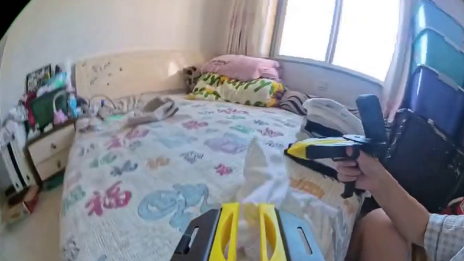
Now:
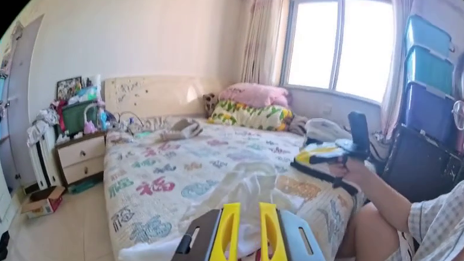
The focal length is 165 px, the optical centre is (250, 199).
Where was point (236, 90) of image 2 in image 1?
[221, 62]
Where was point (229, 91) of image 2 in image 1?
[213, 64]
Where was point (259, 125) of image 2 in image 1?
[246, 100]
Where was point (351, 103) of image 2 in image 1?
[350, 80]
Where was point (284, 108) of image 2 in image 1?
[274, 81]
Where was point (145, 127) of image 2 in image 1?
[117, 109]
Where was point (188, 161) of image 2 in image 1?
[154, 155]
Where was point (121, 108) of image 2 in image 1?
[93, 91]
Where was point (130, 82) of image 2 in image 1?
[102, 62]
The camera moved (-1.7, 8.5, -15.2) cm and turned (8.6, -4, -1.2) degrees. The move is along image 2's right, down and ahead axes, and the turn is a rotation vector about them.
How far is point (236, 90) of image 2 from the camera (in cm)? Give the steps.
Match in image 1: (221, 62)
Lens distortion: too large to triangulate
Estimated depth ≈ 200.1 cm
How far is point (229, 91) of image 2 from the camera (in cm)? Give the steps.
Match in image 1: (213, 64)
Lens distortion: too large to triangulate
Estimated depth ≈ 206.5 cm
